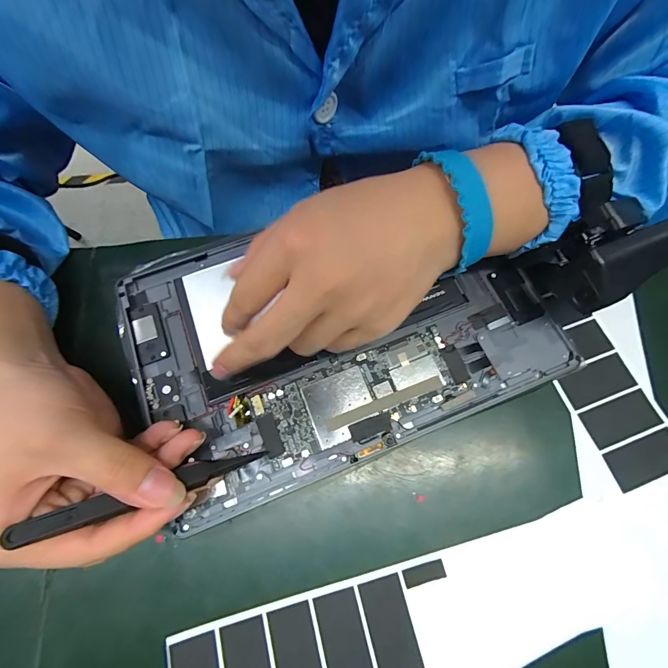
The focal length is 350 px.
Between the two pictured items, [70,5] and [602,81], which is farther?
[602,81]

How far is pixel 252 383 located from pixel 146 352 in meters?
0.072

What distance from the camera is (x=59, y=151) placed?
322mm

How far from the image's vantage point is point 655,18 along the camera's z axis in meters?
0.195

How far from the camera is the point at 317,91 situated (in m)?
0.226

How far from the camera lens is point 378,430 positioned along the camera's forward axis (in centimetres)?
20.6

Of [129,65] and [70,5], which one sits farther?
[129,65]

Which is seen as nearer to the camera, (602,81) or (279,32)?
(279,32)

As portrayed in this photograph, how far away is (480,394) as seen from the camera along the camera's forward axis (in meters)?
0.211

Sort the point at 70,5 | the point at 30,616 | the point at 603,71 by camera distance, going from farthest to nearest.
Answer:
1. the point at 603,71
2. the point at 30,616
3. the point at 70,5

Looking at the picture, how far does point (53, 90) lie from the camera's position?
20.3cm

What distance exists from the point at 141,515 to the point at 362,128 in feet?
0.892

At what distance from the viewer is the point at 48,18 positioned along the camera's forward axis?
176 millimetres

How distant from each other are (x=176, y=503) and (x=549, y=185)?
24.5cm

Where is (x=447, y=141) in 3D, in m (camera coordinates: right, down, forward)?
(0.082, -0.139, 0.253)

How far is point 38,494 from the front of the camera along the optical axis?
0.153 m

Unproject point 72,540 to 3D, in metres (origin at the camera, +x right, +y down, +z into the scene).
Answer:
(-0.114, 0.090, 0.152)

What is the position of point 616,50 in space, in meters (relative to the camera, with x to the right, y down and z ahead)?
(0.175, -0.175, 0.216)

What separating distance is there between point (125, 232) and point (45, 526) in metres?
1.349

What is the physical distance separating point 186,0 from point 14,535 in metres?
0.273

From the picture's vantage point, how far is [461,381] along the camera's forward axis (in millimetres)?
214

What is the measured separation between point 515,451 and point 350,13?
271 mm

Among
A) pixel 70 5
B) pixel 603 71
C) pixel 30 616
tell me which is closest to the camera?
pixel 70 5
